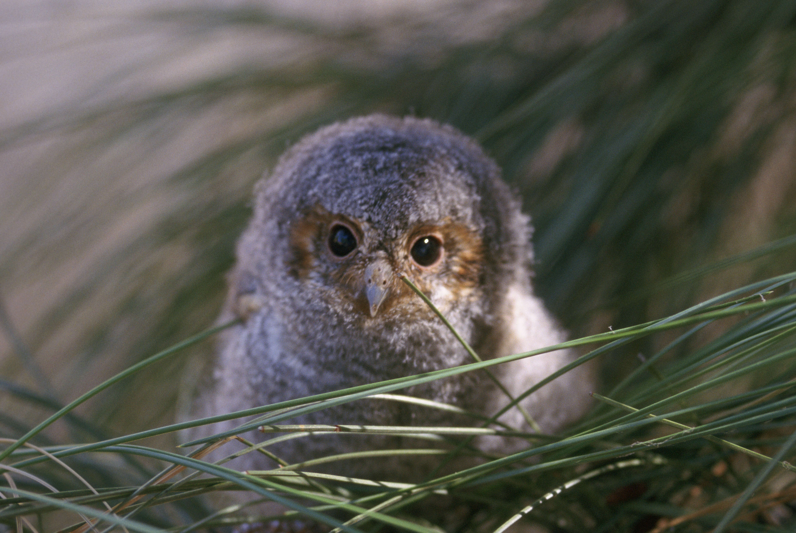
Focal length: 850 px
The owl has a width of 73 mm.
From the viewpoint of this photo, the owl is 158 mm away.
